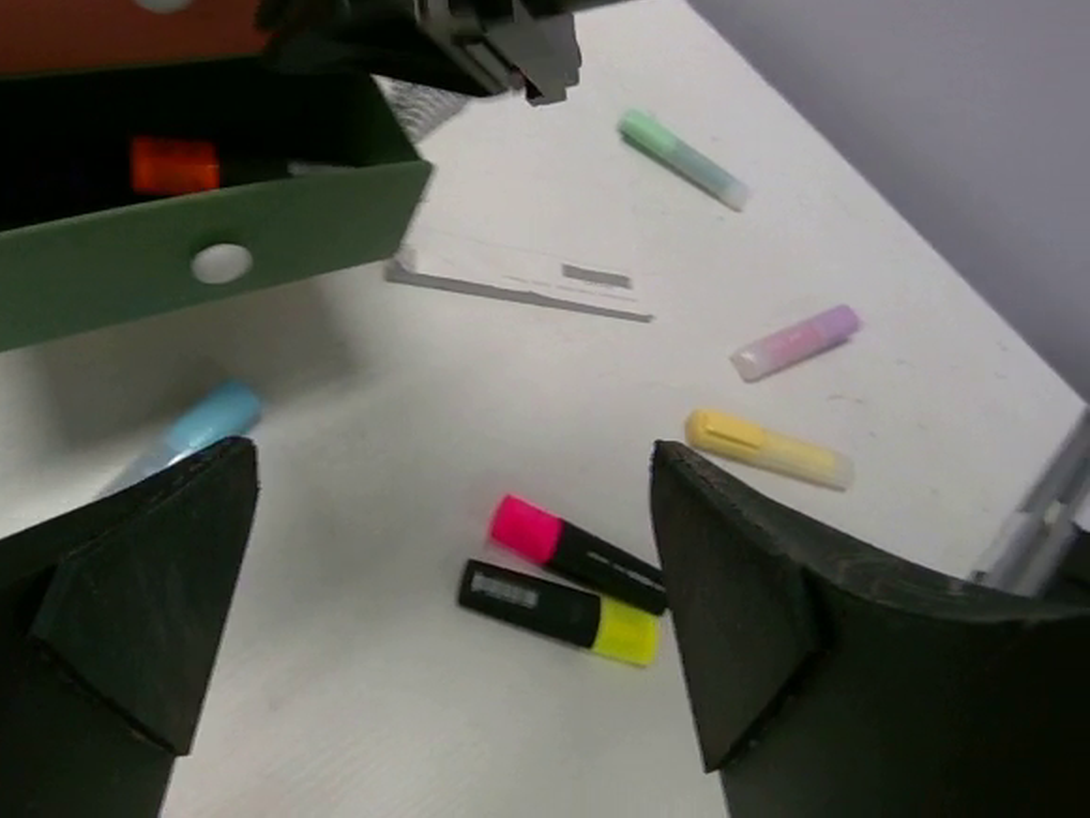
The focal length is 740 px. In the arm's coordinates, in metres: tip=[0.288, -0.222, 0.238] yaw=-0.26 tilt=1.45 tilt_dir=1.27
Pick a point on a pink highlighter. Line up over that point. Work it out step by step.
Pink highlighter: pixel (575, 552)
Going straight down, the gripper lands at: (304, 661)
Offset right in the picture: about 0.130 m
Offset up in the picture: about 0.059 m
Picture right, in the arm's axes = (cos(yaw), sin(yaw)) = (cos(-0.26), sin(-0.26)) = (0.966, -0.257)
Picture up, in the arm's axes = (-sin(yaw), cos(yaw)) = (0.257, 0.966)
Move = offset right * picture right + offset up * picture up = 0.130 * (0.966, -0.257) + 0.059 * (0.257, 0.966) = (0.141, 0.024) m
Goal = tip + move = (0.288, -0.222) + (0.141, 0.024) = (0.429, -0.198) m
Distance to move = sqrt(0.141^2 + 0.024^2) = 0.143 m
Lined up before moving (within 0.02 m)? 0.143 >= 0.02, so no
